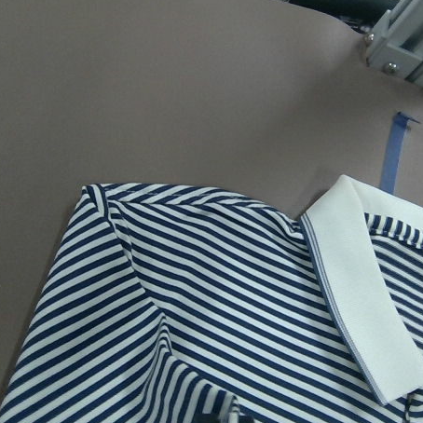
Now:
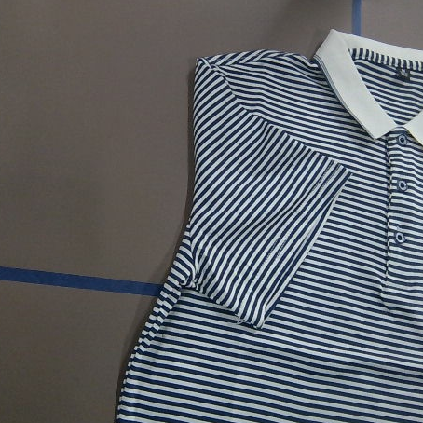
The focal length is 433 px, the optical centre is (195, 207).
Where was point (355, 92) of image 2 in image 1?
[363, 296]
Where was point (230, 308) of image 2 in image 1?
out of view
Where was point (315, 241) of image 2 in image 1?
out of view
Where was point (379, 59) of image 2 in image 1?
[419, 240]
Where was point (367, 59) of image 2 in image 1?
[397, 237]
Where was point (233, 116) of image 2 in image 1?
[118, 307]
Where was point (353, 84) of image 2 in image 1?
[362, 280]
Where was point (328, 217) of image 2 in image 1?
out of view
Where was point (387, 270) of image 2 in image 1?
out of view
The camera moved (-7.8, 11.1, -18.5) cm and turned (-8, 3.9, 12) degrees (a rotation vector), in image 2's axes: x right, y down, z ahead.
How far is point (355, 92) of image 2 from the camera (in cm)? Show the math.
Match in image 1: (363, 296)
Lens distortion: small
With the camera's turn undone = (363, 296) rotated by (8, -3.9, -12) degrees = (336, 201)
Shift in y = 201 - 92 = 109 px
Pixels from centre = 201 - 207 = -6 px
Depth = (focal length · move down - pixels from centre · move ahead) / shift = (433 · 11.1 - (-6) · (-18.5)) / 109 = (4806.3 - 111) / 109 = 4695.3 / 109 = 43.1 cm
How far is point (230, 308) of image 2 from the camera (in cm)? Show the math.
Match in image 1: out of view, so can't triangulate
Depth by eye ≈ 33.9 cm
